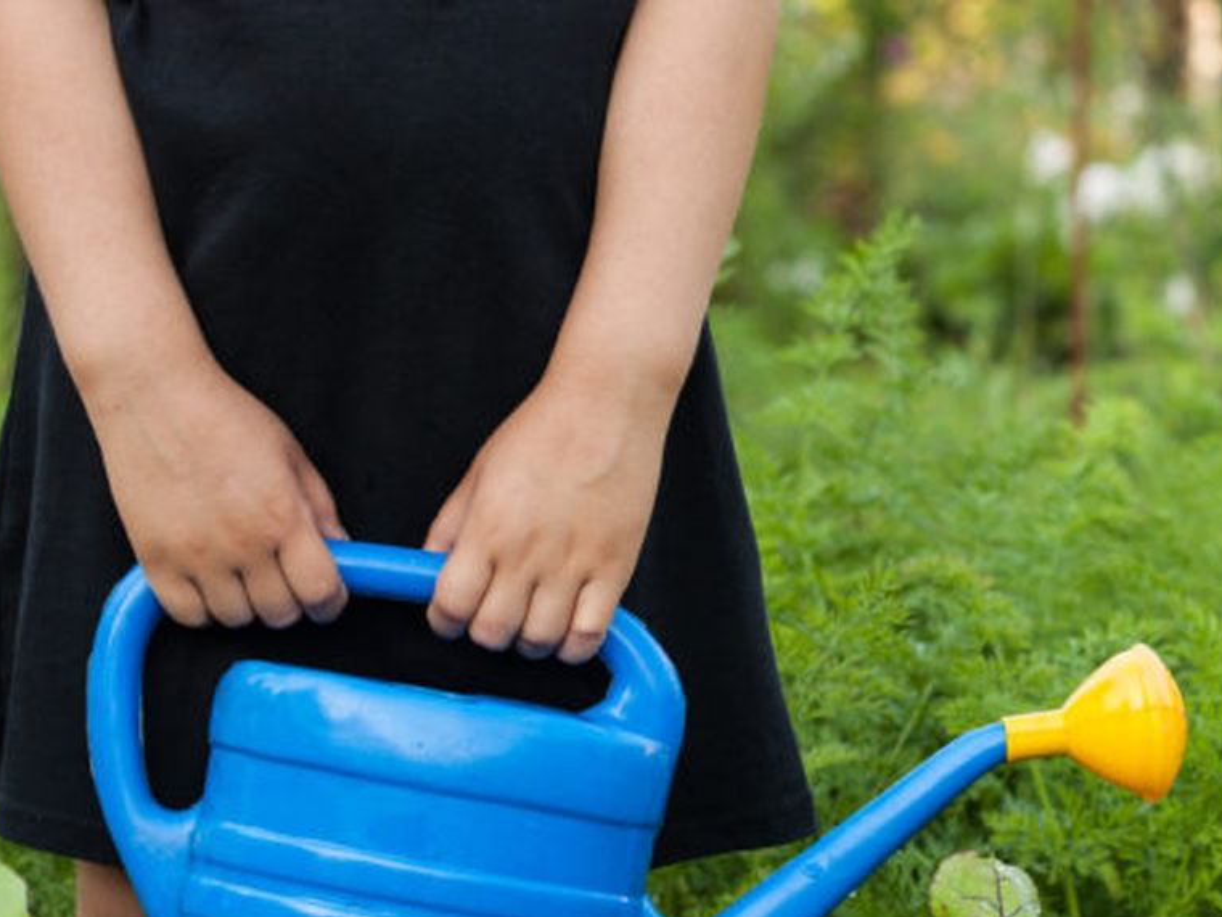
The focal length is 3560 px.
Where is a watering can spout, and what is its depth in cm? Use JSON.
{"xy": [825, 874], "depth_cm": 146.9}
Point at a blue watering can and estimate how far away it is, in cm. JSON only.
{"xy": [484, 863], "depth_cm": 142.1}
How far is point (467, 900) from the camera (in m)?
1.420
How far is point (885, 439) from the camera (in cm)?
206.9
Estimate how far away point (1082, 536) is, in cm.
204.4
